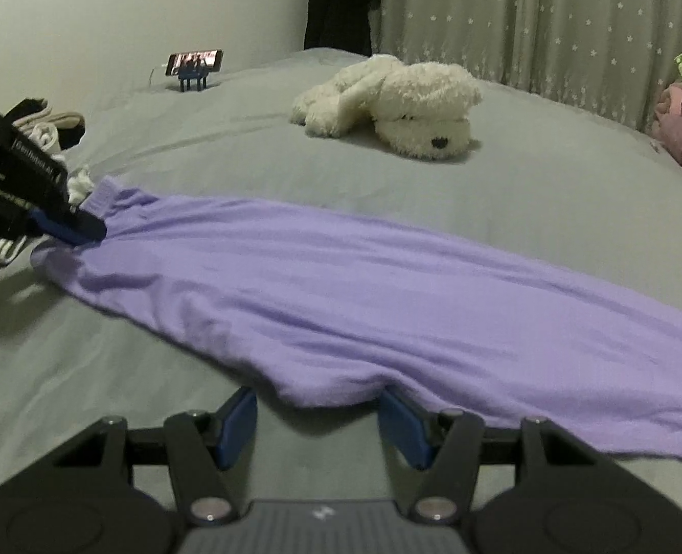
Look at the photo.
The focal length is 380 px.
is the grey bed sheet located at (x=545, y=200) further away than 90 centimeters from cam
(yes/no) No
How far apart, point to point, are the grey bed sheet located at (x=545, y=200) and the point at (x=260, y=411)? 36.0 centimeters
What's the depth to the small stand located at (x=195, y=69)? 90.3 centimeters
whats closer to the camera the white plush toy dog located at (x=396, y=102) or the point at (x=545, y=262) The point at (x=545, y=262)
